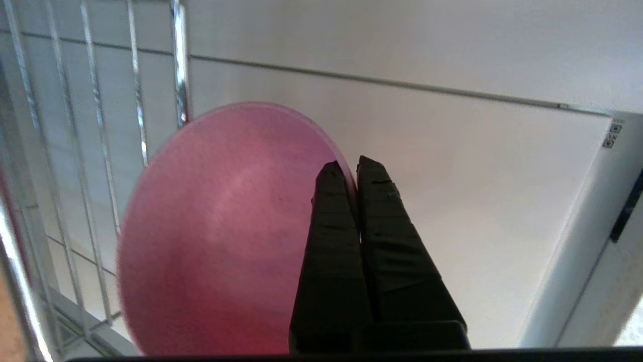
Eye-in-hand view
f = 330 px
How far does the camera sit from pixel 640,326? Answer in a sentence.
=> The camera is 16.5 centimeters from pixel 640,326.
How far is the pink bowl seen at 221,231 located from pixel 47,72? Answer in a sentence.
=> I get 39.4 centimeters.
Please tell me the depth of the pink bowl seen at 221,231 as seen from the camera. Tell me briefly.
=> Around 17.4 centimeters.
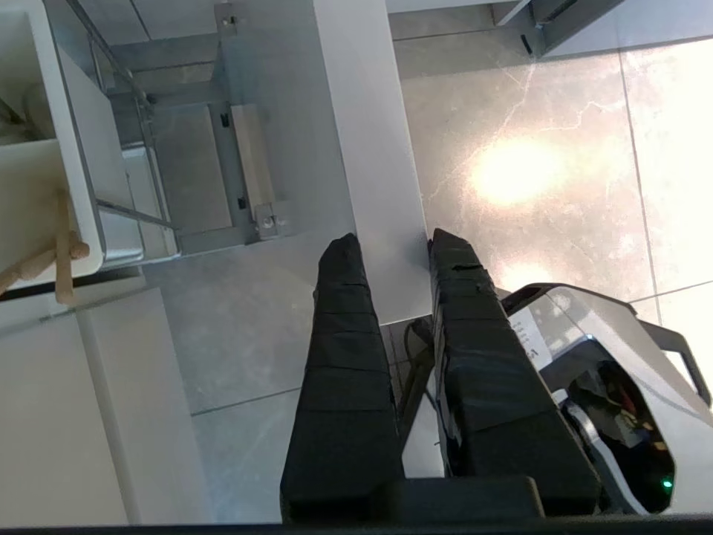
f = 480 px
How far does the camera sit from pixel 502,97? Answer in a sentence.
=> The camera is 94.6 centimeters from pixel 502,97.
How far is pixel 190,52 located from pixel 666,225? Answer in a sentence.
=> I get 101.7 centimeters.
Please tell me the depth of pixel 483,144 as seen from the camera. Tell me briefly.
=> Around 94.2 centimeters.
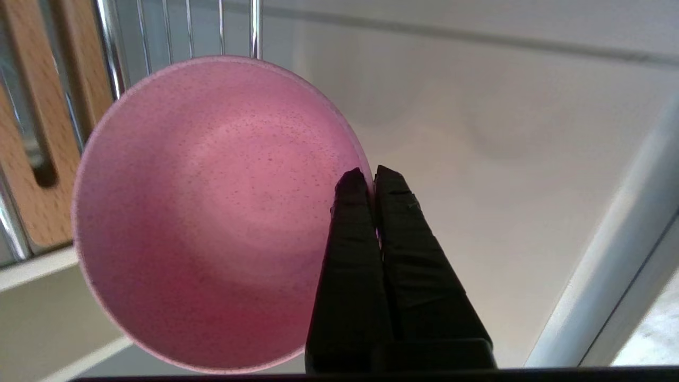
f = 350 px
How far does the camera sit from the pink bowl seen at 212,211? Answer in a sentence.
=> The camera is 17.5 centimeters from the pink bowl seen at 212,211.
How far is pixel 566,236 located from the pink bowl seen at 212,211? Answer in a sentence.
=> I get 20.8 centimeters.
Please tell me the depth of pixel 576,283 as seen from the camera. Tell me briefly.
=> Around 21.3 centimeters.
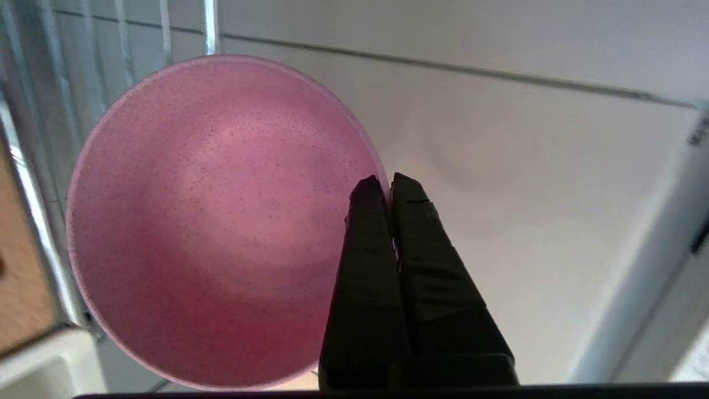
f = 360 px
How far does the camera sit from pixel 151,188? Answer in a sentence.
=> The camera is 15.6 centimeters from pixel 151,188.
How far is pixel 151,188 located from pixel 305,260? Answer in a sentence.
=> I get 7.4 centimeters.
Please tell me the depth of pixel 659,152 as seen from the camera. Tell me briefly.
=> Around 15.7 centimeters.
